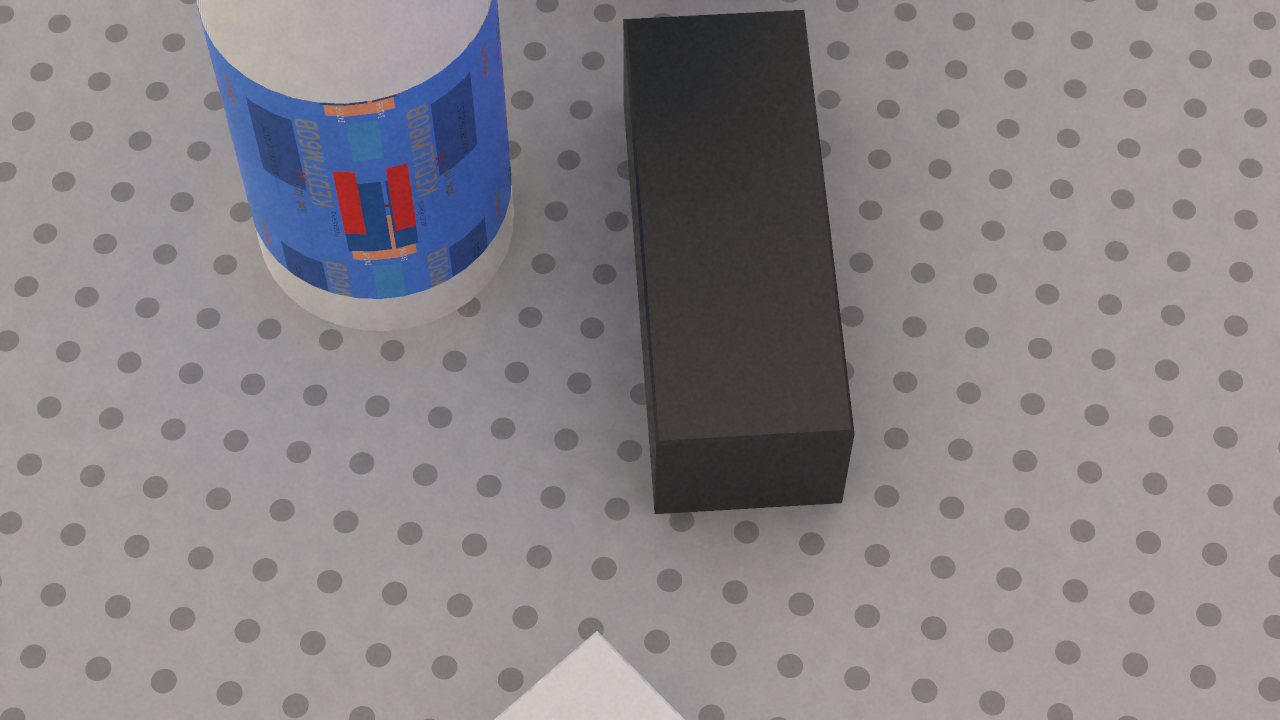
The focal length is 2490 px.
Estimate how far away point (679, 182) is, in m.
0.54
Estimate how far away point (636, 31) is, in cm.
55.5
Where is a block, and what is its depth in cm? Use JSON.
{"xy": [734, 264], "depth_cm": 52.7}
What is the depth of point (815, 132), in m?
0.54
